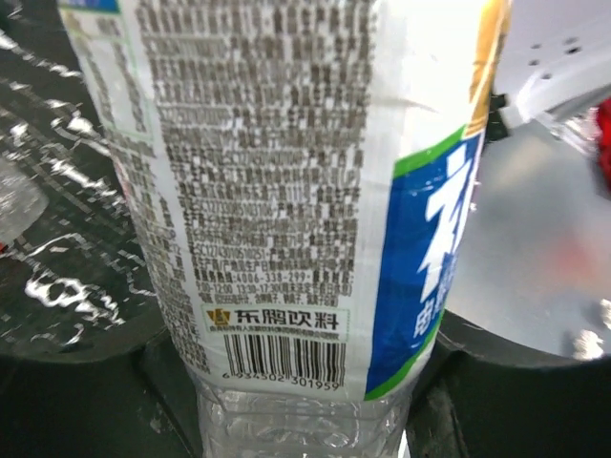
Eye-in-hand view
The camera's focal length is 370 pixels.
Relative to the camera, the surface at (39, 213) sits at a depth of 29 cm.
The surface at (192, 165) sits 6 cm from the camera.
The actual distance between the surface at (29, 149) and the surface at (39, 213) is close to 8 cm.
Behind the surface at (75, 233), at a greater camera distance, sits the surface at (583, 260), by 26 cm.
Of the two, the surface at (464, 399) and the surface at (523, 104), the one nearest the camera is the surface at (464, 399).
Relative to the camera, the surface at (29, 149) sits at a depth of 33 cm.
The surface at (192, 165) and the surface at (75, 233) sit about 32 cm from each other.
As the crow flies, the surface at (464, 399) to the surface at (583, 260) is 65 cm.
